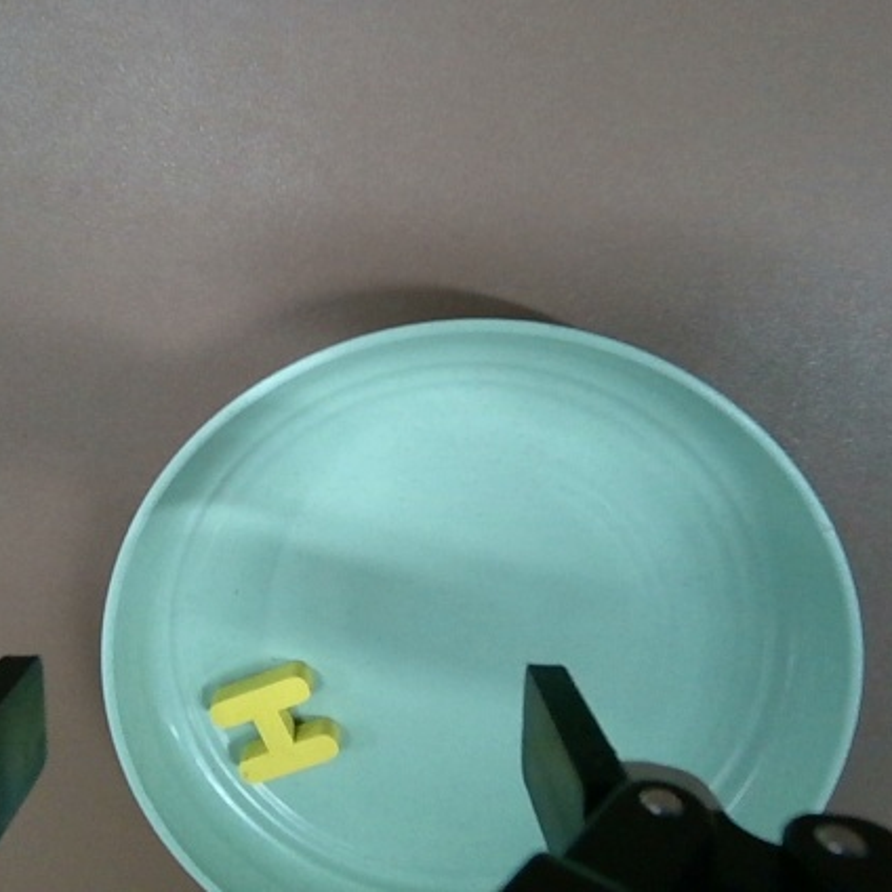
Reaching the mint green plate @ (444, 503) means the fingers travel 4.0 cm to the right, 2.6 cm up and 6.7 cm forward.
